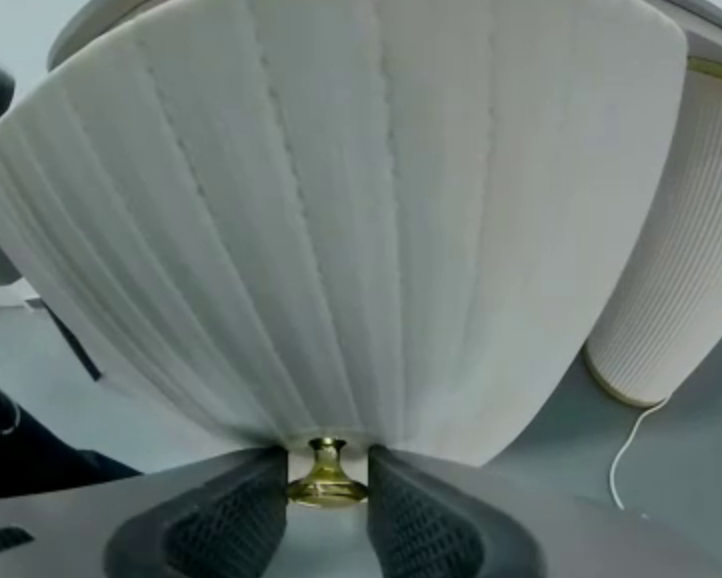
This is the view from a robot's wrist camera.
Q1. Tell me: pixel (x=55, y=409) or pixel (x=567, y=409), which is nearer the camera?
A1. Pixel (x=567, y=409) is closest.

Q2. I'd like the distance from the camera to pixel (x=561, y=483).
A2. 54.5 centimetres.

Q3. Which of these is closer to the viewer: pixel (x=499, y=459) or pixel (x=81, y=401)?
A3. Pixel (x=499, y=459) is nearer the lens.

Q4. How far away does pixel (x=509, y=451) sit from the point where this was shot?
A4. I'd say 63.5 centimetres.

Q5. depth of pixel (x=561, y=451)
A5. Roughly 60.0 centimetres from the viewpoint.

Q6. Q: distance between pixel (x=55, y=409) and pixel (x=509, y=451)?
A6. Looks like 153.4 centimetres.

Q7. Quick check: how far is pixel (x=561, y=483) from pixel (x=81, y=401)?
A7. Estimated: 152.3 centimetres.

